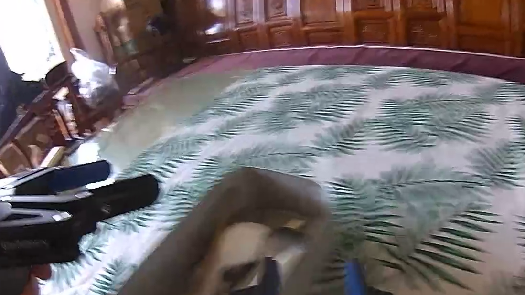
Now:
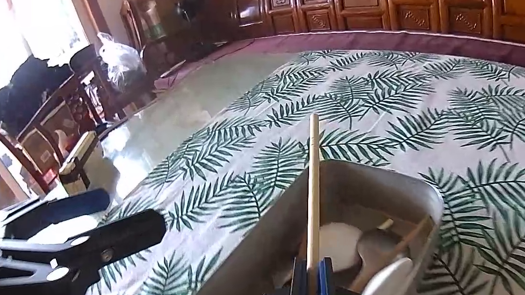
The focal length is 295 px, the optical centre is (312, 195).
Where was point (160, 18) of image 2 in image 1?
[132, 35]
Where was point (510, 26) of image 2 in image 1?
[468, 35]
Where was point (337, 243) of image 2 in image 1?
[246, 241]
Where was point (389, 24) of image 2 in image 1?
[349, 38]
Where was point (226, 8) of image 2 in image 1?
[195, 25]
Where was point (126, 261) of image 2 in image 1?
[83, 262]
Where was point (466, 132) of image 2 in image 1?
[391, 138]
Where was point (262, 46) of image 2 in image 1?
[227, 63]
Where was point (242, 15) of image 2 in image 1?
[210, 32]
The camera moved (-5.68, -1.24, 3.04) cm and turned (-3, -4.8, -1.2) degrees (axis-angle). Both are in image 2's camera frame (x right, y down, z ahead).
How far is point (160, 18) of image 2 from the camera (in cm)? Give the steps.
In image 1: (132, 35)
Lens distortion: too large to triangulate
Depth by eye ≈ 139.8 cm
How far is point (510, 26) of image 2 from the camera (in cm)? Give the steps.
In image 1: (468, 35)
Lens distortion: too large to triangulate
Depth by eye ≈ 77.5 cm
